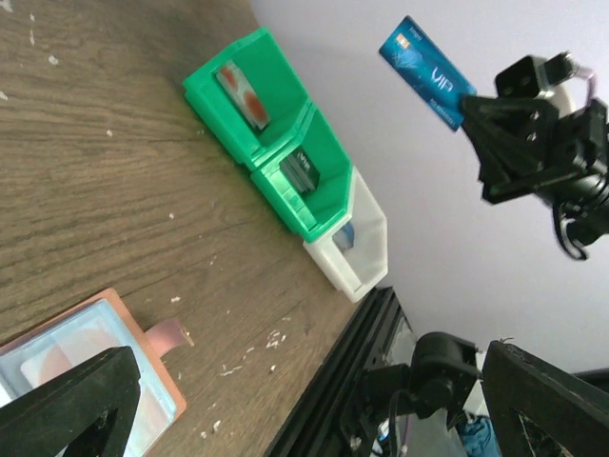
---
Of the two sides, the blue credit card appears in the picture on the right.
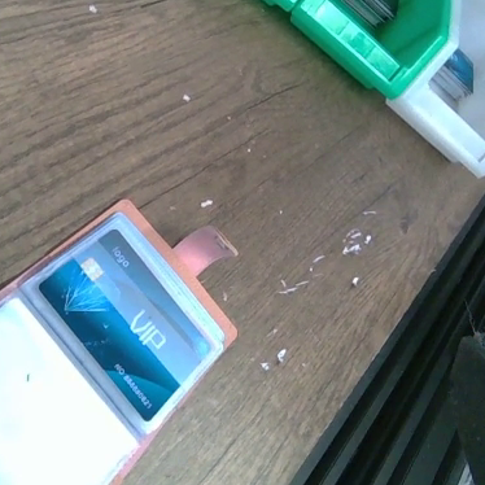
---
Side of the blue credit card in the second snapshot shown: left.
